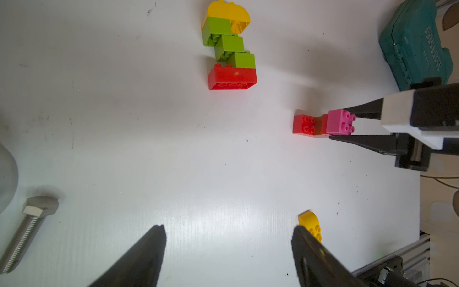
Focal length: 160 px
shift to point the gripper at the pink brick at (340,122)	17.3 cm to the right, 0.3 cm up
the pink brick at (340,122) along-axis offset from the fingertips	17.2 cm
